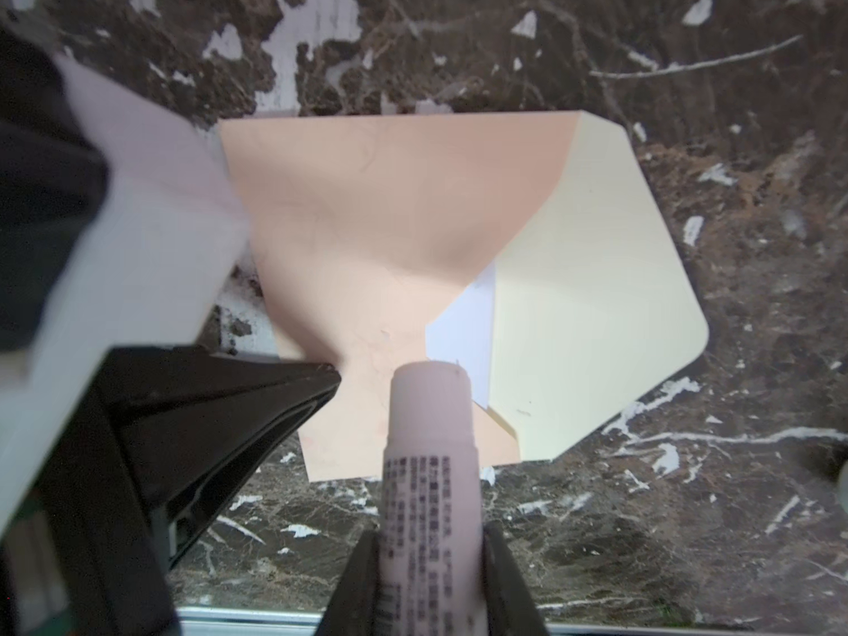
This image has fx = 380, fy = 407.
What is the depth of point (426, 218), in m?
0.134
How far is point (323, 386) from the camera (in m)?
0.146
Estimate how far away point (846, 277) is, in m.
0.162
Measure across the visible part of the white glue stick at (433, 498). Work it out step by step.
Actual size ≈ 2.3 cm
Edge pixels: (381, 498), (481, 498)
Size in pixels = 481 − 381 = 100 px
